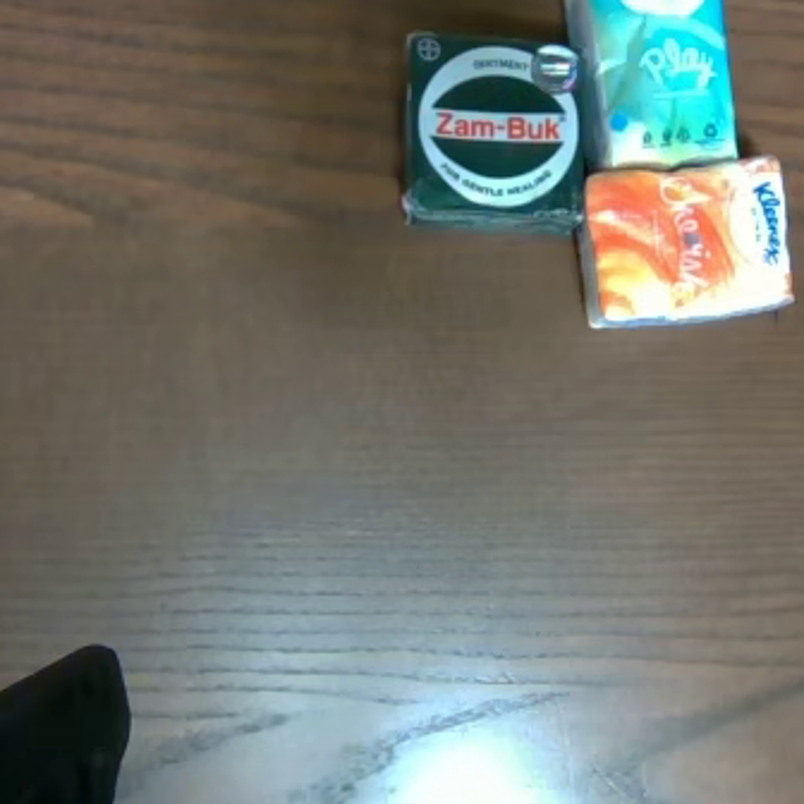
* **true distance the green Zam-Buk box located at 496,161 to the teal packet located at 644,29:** 0.068m
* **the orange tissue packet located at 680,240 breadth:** 0.073m
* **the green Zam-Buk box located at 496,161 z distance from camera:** 0.270m
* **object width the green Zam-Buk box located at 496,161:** 0.059m
